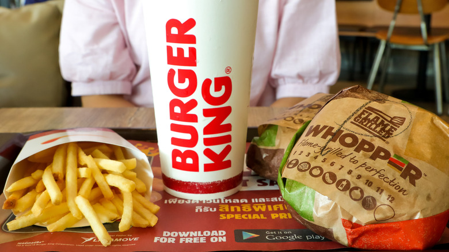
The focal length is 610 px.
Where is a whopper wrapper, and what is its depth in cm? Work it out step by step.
Pixel: (371, 172)
Edge pixels: (288, 149), (448, 195)
Size in pixels = sqrt((448 - 288)**2 + (195 - 149)**2) = 166 px
True size ~ 11.5 cm
Depth = focal length * true size / size in pixels = 610 * 11.5 / 166 = 42.3 cm
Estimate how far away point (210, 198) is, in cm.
50.3
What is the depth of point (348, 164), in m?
0.423
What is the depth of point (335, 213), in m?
0.414
